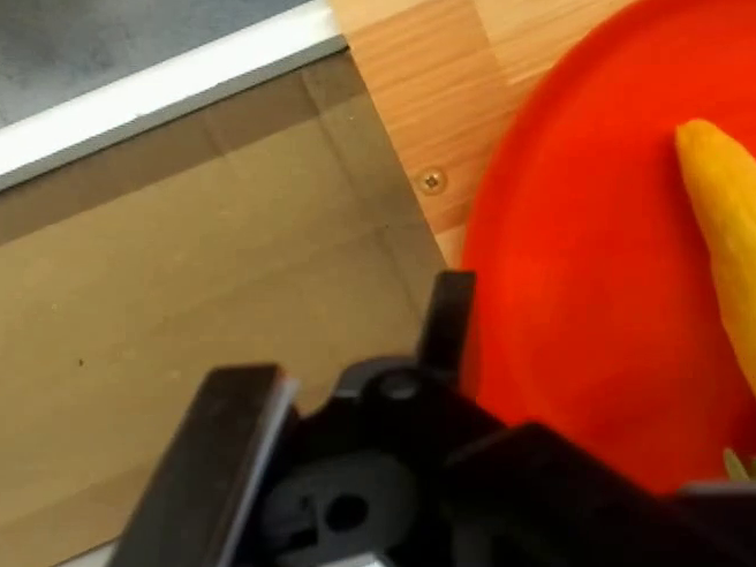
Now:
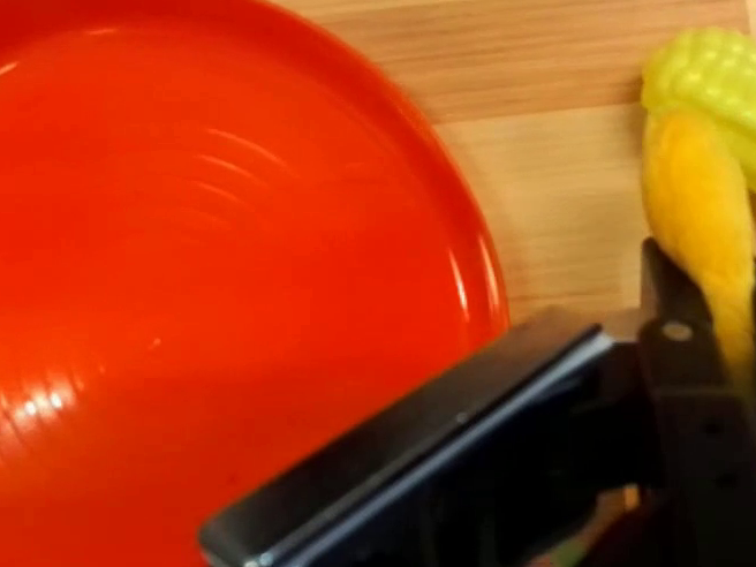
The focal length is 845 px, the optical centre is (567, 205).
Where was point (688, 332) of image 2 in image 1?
on the gripper
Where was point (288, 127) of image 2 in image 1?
out of view
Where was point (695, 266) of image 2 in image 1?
moved
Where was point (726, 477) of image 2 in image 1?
on the gripper
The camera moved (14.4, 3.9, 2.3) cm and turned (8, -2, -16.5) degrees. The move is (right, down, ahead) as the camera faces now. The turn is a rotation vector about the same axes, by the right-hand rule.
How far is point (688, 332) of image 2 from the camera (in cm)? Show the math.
Same point in image 1: it moves with the camera, so can't triangulate
Depth ≈ 12.6 cm
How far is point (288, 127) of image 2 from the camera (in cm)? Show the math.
Same point in image 1: out of view, so can't triangulate
Depth ≈ 21.5 cm
